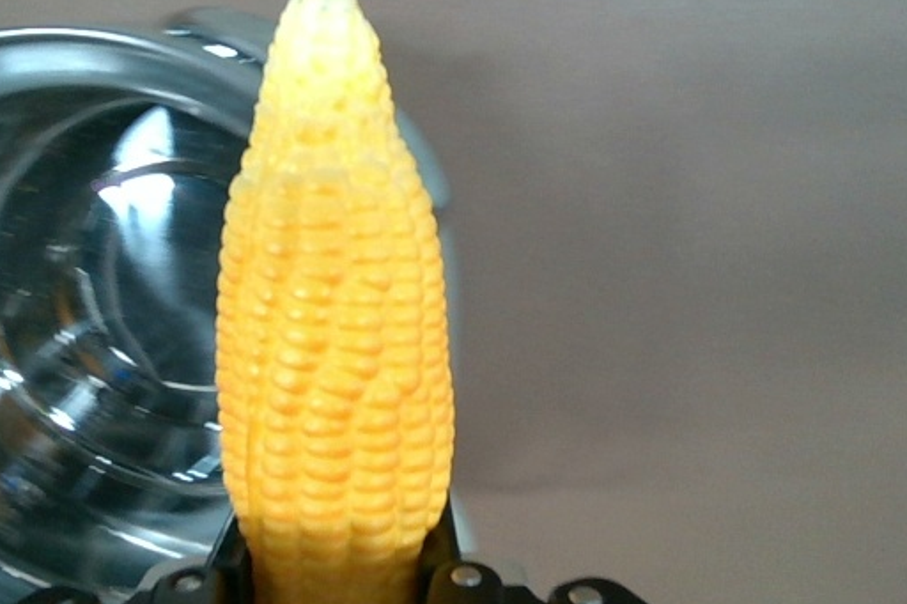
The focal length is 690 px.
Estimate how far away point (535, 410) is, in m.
0.36
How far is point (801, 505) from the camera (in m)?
0.37
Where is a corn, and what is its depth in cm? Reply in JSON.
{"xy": [333, 342], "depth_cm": 11.5}
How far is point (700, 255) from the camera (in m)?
0.33
